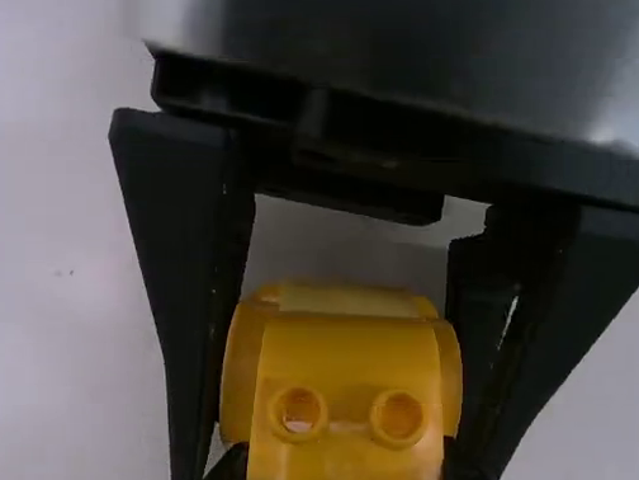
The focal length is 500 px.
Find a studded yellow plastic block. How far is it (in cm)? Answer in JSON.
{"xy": [348, 390], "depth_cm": 8.5}
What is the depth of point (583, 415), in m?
0.146
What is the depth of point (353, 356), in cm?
8.8
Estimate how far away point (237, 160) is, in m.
0.083
